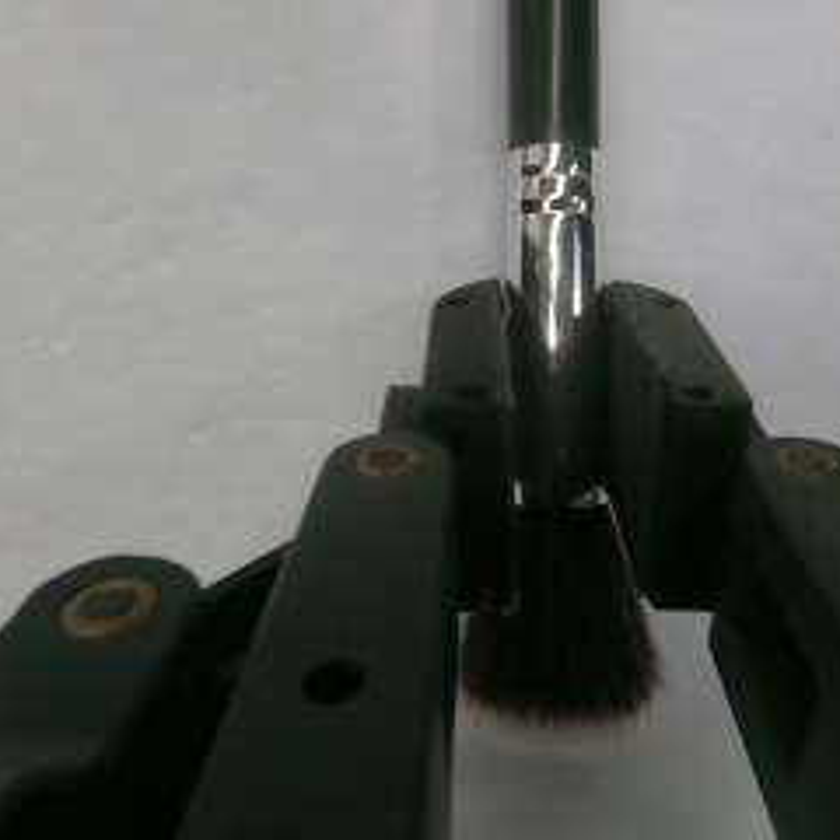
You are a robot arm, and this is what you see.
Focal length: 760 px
**Question:** In the real world, how wide is the silver ferrule? Use a full sentence.
**Answer:** The silver ferrule has a width of 11 millimetres.

**Question:** How long is the silver ferrule from one end to the other? Use a full sentence.
**Answer:** Based on the photo, the length of the silver ferrule is estimated at 43 millimetres.

**Question:** Measure the straight-line distance from the makeup brush at (558, 659) to the silver ferrule at (551, 166). Use a full sentence.
**Answer:** Taking depth into account, the makeup brush at (558, 659) and the silver ferrule at (551, 166) are 59 millimetres apart.

**Question:** From where this photo was taken, how far away is the makeup brush at (558, 659)? Use a full sentence.
**Answer:** From the lens, the makeup brush at (558, 659) is about 90 millimetres away.

